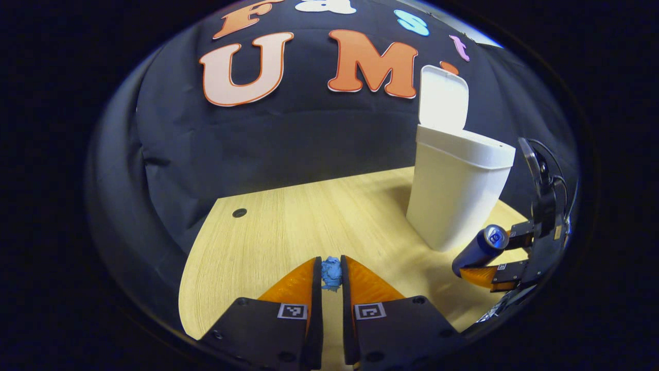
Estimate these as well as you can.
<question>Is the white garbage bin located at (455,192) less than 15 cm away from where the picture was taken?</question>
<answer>No</answer>
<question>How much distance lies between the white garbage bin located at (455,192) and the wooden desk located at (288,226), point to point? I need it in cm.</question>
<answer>42.8 cm</answer>
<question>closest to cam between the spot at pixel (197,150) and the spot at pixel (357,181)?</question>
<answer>The spot at pixel (197,150)</answer>
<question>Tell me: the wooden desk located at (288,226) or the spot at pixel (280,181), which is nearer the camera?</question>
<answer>The wooden desk located at (288,226)</answer>
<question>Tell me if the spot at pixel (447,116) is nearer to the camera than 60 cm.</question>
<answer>Yes</answer>
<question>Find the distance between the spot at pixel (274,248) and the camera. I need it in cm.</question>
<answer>37.9 cm</answer>
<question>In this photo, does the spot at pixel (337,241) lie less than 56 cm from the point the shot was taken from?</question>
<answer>Yes</answer>
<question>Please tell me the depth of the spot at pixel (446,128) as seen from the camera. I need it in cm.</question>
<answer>34.4 cm</answer>
